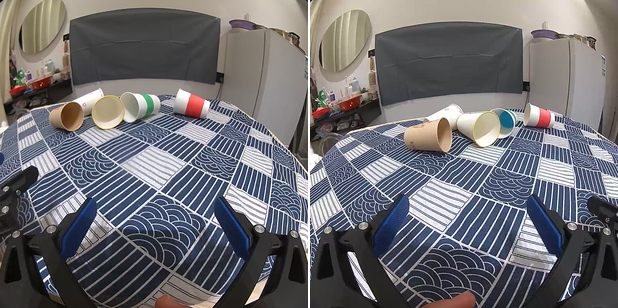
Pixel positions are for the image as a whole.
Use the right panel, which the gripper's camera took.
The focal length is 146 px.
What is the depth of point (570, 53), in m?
0.552
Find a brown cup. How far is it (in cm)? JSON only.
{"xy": [430, 136], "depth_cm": 25.8}
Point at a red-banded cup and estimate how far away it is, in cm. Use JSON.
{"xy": [538, 116], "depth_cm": 38.3}
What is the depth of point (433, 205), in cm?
17.9
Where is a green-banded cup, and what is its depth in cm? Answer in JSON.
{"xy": [505, 123], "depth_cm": 33.7}
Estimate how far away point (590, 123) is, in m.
0.786
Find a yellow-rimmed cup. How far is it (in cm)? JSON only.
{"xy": [482, 129], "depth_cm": 31.4}
